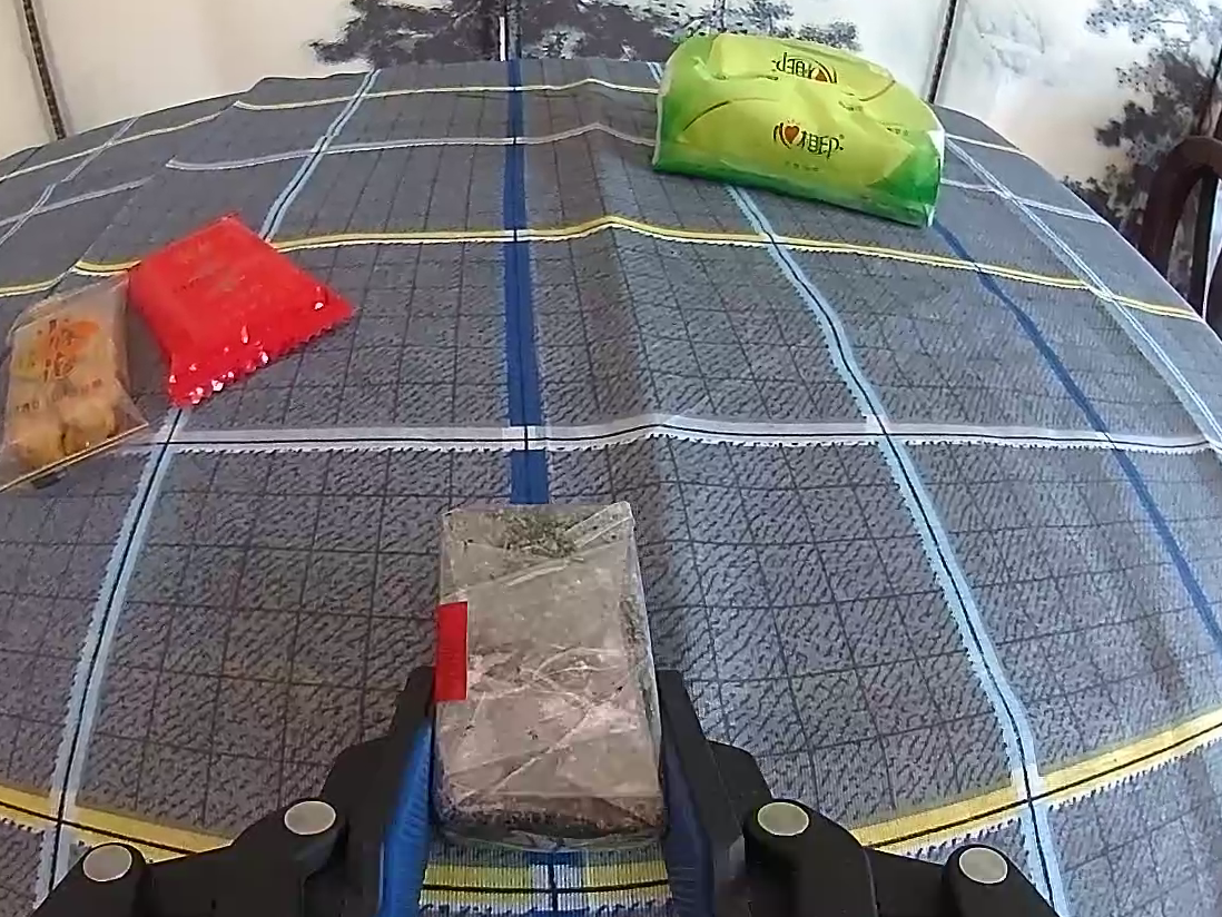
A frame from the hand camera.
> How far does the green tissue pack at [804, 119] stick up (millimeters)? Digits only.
60
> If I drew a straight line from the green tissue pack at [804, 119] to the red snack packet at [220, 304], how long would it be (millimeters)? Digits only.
246
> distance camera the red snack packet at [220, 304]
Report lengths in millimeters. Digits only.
199
